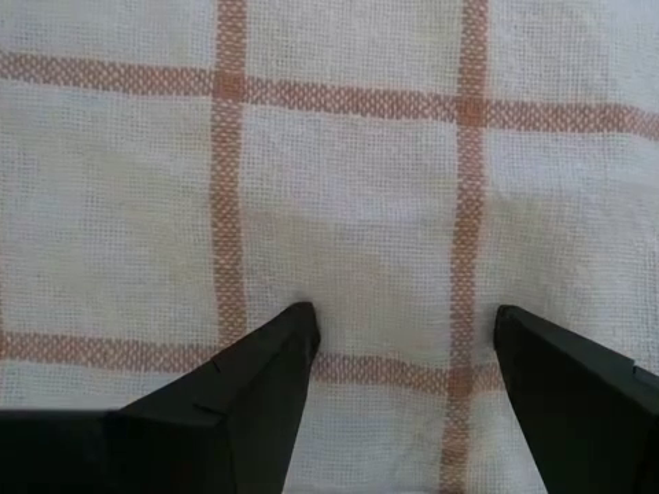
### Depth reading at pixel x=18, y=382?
10.9 centimetres.

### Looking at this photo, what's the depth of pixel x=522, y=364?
8.8 centimetres.

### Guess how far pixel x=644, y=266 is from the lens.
10.9 centimetres.

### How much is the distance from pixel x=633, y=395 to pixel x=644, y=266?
6.4 centimetres.

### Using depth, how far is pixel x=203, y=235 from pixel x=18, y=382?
5.7 centimetres.

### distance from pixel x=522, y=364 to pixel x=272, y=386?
5.0 centimetres.

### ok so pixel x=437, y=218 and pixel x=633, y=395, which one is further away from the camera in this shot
Pixel x=437, y=218.

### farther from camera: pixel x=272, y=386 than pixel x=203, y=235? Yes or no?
No.

